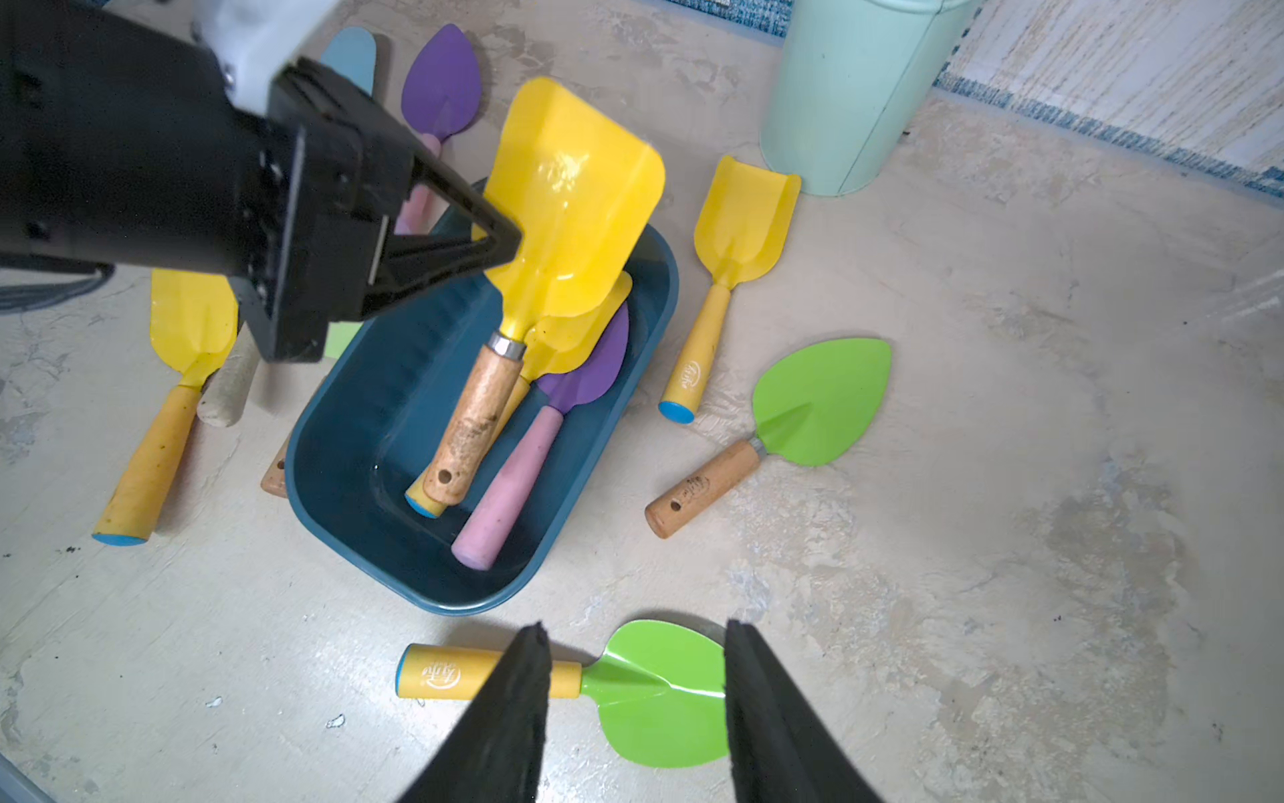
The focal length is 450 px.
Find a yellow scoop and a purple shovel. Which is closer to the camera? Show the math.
Yellow scoop: at (577, 176), depth ≈ 21.2 cm
Purple shovel: at (572, 389), depth ≈ 32.4 cm
Comparison: 21.2 < 32.4
Closer to the camera: yellow scoop
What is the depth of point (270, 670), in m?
0.291
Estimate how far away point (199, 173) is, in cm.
11.5
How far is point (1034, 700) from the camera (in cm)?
27.2
